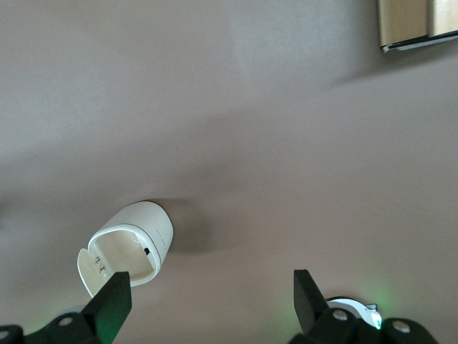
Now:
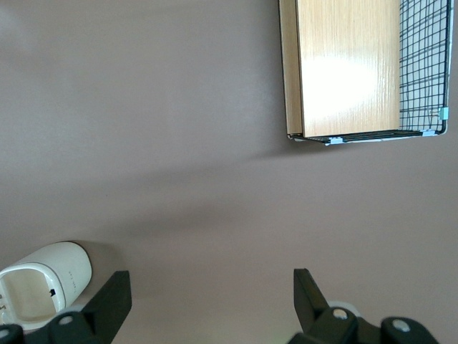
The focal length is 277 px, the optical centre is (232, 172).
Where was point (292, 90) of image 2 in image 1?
out of view
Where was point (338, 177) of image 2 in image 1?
[445, 92]
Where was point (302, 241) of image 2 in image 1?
[399, 172]
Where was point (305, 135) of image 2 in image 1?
[434, 33]
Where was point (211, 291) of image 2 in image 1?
[298, 236]
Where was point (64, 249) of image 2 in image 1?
[145, 209]
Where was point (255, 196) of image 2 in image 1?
[343, 127]
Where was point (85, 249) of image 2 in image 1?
[163, 207]
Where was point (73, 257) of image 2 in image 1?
[155, 216]
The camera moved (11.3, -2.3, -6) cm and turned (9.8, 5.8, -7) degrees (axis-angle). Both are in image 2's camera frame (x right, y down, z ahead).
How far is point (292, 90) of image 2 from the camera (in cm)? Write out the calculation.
In image 1: out of view, so can't triangulate
Depth by eye ≈ 56.4 cm
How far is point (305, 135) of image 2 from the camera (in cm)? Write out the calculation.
In image 1: (434, 33)
Lens distortion: small
Corrected for the turn = (434, 33) rotated by (-9.8, -5.8, 7) degrees = (395, 115)
Disparity in x = 395 − 305 = 90 px
Pixels from centre = 395 − 232 = 163 px
Depth = (focal length × move right − pixels from centre × move ahead) ÷ disparity = (277 × 11.3 − 163 × (-6)) ÷ 90 = (3130.1 − (-978)) ÷ 90 = 4108.1 ÷ 90 = 45.6 cm
